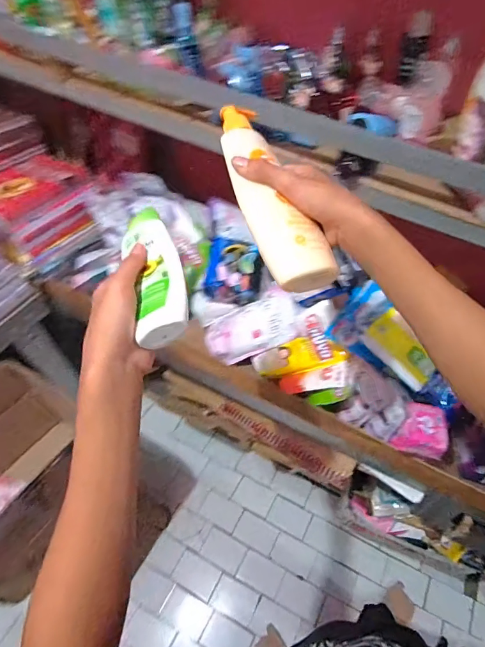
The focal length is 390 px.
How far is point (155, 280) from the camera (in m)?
0.379
